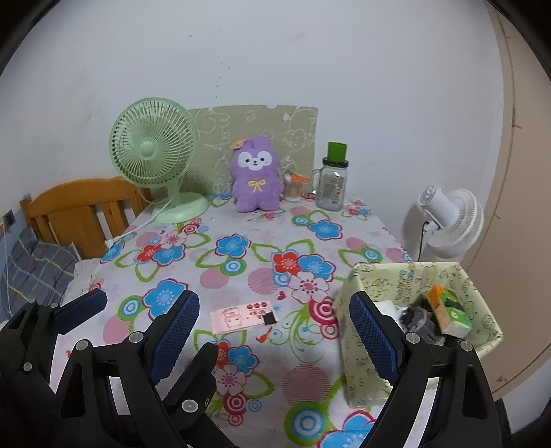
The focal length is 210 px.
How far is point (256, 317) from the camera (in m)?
0.280
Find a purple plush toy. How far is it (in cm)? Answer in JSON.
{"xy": [257, 175], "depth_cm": 53.3}
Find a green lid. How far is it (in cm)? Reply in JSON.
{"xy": [337, 152], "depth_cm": 49.7}
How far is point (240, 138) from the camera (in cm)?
58.6
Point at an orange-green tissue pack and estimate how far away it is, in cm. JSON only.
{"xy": [448, 313], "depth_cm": 17.2}
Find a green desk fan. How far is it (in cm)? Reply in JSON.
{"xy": [153, 151], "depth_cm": 36.9}
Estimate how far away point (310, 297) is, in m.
0.323
